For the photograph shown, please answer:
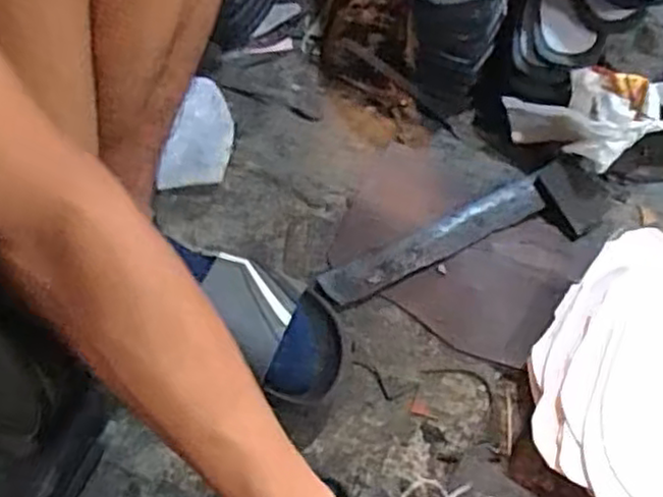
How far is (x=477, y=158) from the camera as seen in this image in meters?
0.71

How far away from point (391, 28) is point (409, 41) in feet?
0.22

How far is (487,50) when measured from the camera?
0.71 metres

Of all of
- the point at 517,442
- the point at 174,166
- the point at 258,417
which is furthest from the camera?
the point at 174,166

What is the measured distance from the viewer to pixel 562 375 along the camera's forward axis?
55.3 centimetres

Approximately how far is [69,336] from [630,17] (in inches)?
21.62

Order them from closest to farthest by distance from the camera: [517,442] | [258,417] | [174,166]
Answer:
[258,417] → [517,442] → [174,166]

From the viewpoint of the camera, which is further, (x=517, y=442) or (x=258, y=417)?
(x=517, y=442)

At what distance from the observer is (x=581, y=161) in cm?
67.5

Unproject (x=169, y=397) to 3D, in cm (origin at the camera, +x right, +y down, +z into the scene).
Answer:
(-8.2, 8.0, 37.7)

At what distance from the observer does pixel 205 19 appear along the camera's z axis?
43.9 cm

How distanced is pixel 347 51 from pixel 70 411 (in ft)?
1.51

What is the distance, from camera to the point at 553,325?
585 mm

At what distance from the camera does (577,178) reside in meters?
0.67

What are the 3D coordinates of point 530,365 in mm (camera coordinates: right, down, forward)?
(170, 100, 574)

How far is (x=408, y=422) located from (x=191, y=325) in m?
0.28

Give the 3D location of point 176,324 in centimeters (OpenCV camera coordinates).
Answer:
(-7.7, 4.1, 37.5)

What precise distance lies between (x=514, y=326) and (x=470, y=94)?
273 millimetres

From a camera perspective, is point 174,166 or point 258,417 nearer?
point 258,417

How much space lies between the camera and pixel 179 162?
708 mm

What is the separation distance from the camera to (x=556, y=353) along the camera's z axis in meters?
0.56

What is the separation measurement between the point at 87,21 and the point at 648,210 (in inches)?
20.71
